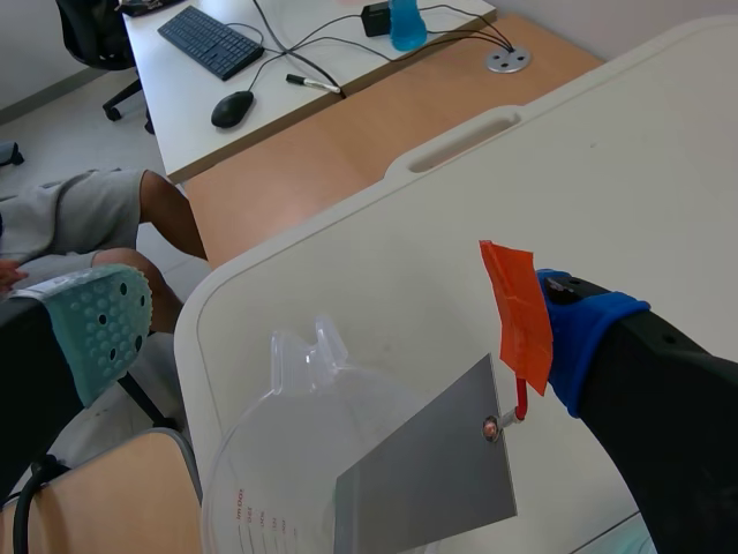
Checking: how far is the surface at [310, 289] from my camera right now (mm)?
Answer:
Close to 317 millimeters.
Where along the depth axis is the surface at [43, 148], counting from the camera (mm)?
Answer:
It's roughly 2291 millimeters from the lens.
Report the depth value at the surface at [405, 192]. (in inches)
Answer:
About 13.5 inches.
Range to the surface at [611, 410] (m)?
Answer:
About 0.084 meters from the camera.
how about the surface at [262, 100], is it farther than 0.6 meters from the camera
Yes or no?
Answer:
Yes
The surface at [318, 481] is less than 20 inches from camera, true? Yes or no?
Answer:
Yes
